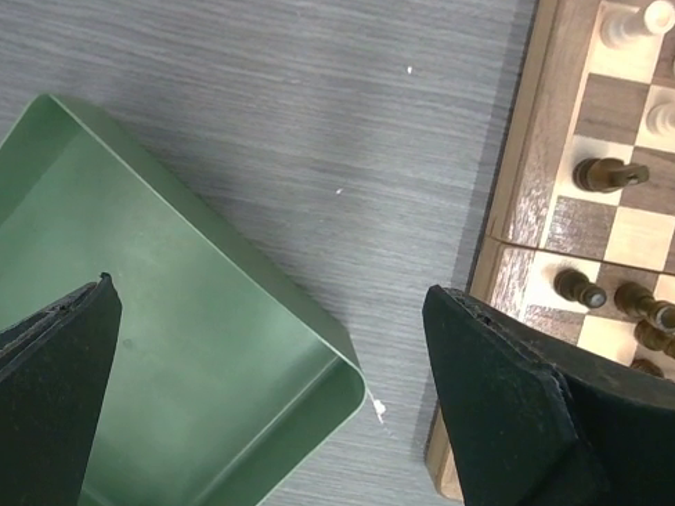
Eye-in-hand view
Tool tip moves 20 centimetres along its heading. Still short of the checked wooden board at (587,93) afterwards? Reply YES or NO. NO
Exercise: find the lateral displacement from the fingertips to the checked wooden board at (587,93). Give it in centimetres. 15 right
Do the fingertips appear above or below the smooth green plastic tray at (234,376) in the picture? above
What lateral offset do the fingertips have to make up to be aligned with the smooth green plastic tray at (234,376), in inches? 1 left
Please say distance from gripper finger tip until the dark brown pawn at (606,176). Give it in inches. 7
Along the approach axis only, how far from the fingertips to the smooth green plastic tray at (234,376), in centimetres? 5
